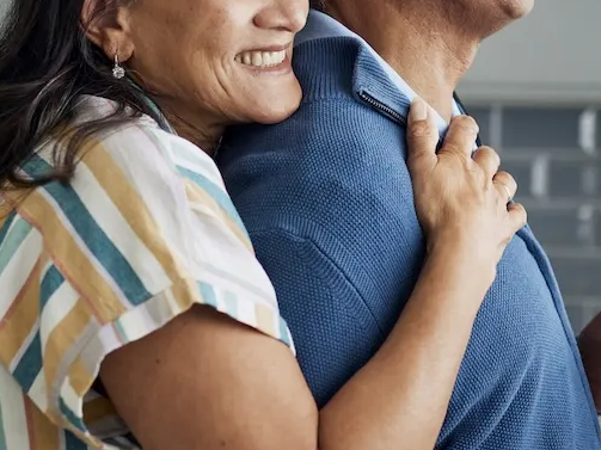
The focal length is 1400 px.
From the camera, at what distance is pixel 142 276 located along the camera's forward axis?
851 mm

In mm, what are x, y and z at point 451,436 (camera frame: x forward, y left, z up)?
(1010, -109, -154)

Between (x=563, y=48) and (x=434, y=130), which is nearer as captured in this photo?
(x=434, y=130)

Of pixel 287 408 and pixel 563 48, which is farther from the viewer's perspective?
pixel 563 48

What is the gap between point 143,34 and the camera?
1.04 meters

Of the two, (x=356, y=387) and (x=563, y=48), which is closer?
(x=356, y=387)

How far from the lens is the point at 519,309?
1064mm

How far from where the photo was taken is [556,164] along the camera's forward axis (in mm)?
3154

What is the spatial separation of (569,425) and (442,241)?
196 millimetres

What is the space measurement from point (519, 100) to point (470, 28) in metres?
1.71

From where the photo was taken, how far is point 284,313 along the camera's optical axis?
94 cm

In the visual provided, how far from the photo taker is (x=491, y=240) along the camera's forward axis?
1.00 m

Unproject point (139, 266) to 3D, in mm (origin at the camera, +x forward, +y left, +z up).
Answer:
(854, 98, -26)

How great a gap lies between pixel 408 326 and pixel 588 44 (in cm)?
204

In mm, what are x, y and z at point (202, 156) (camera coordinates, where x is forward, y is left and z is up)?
(934, 65, 45)

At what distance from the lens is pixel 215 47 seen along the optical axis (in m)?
1.04

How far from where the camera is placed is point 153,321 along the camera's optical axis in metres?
0.84

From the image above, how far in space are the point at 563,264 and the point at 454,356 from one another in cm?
228

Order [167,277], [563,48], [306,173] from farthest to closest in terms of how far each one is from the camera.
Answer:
1. [563,48]
2. [306,173]
3. [167,277]

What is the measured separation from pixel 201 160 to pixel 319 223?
0.31ft

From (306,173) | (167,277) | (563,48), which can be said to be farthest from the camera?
(563,48)

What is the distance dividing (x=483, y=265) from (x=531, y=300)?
0.13m

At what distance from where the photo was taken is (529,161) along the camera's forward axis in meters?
3.16
